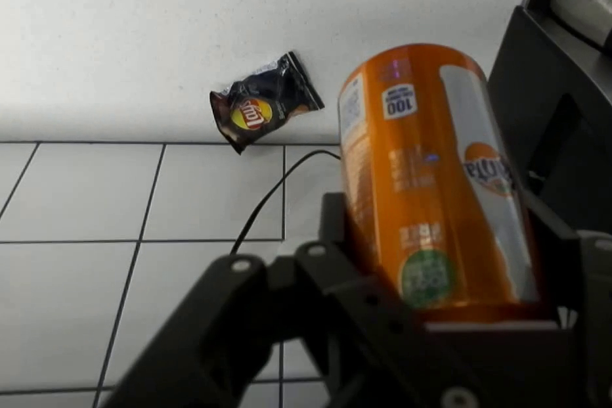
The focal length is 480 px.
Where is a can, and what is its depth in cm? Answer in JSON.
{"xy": [421, 145], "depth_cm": 14.0}
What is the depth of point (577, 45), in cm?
57.7
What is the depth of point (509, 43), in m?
0.693
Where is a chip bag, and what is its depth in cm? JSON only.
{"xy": [263, 102], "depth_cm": 72.3}
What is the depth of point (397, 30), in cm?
69.2
